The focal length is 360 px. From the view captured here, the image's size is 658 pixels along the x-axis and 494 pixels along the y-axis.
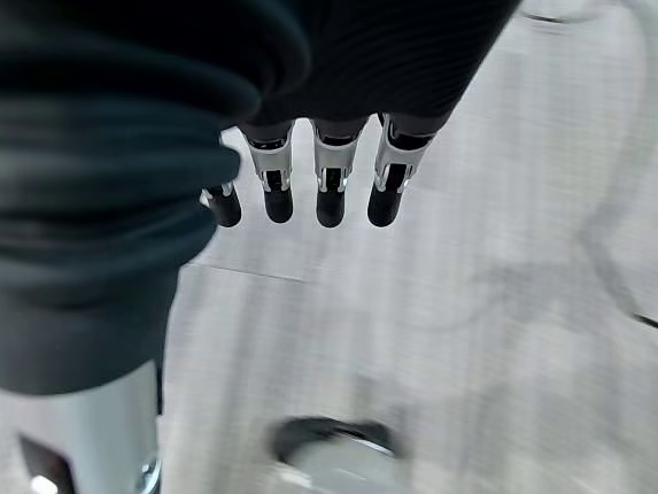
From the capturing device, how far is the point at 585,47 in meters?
0.609

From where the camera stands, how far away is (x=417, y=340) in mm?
538

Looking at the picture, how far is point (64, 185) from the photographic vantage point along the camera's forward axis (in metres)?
0.041

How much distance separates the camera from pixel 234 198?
166mm

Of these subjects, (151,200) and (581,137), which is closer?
(151,200)

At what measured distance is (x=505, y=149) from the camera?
589mm

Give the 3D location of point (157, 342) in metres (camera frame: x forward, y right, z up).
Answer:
(0.058, -0.029, -0.016)

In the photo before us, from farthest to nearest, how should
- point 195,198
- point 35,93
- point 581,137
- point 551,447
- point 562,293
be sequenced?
point 581,137 → point 562,293 → point 551,447 → point 195,198 → point 35,93

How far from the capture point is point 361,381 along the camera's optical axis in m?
0.539

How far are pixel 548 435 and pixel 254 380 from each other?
0.419 meters

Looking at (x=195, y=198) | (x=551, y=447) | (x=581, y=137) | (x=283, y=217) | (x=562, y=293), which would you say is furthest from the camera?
(x=581, y=137)

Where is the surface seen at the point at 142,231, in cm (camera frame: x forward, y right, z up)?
(5.1, -2.7, 0.2)

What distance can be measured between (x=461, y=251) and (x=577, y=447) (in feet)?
0.955

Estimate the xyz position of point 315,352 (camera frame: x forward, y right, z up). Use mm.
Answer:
(566, -22, -168)

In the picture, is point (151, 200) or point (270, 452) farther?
point (270, 452)

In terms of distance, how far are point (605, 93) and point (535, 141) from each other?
0.393 ft

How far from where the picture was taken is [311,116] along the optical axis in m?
0.094

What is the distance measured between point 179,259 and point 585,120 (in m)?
0.680

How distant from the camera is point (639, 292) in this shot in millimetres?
501

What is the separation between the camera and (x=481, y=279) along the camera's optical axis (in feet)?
1.785

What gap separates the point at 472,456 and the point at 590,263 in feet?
1.011

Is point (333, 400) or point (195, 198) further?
point (333, 400)

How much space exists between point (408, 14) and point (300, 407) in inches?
22.26
